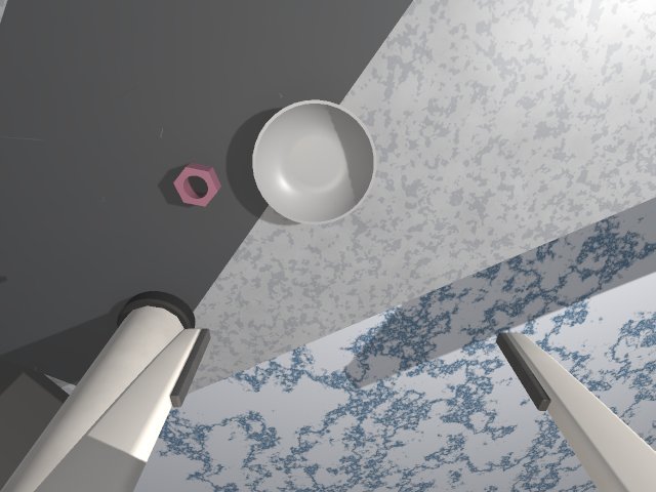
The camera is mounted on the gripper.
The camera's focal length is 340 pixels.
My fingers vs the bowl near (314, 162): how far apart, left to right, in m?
The left-right offset of the bowl near (314, 162) with respect to the end effector is 0.022 m left.

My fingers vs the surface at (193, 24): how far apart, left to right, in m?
The left-right offset of the surface at (193, 24) with respect to the end effector is 0.129 m left.

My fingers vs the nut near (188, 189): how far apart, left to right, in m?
The left-right offset of the nut near (188, 189) with respect to the end effector is 0.157 m left.

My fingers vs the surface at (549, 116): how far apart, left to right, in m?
The left-right offset of the surface at (549, 116) with respect to the end effector is 0.235 m right.

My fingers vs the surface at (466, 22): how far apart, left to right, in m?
The left-right offset of the surface at (466, 22) with respect to the end effector is 0.126 m right.

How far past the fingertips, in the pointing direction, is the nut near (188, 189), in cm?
Moving straight along its axis, the tool tip reaches the level of the nut near (188, 189) after 27.1 cm.

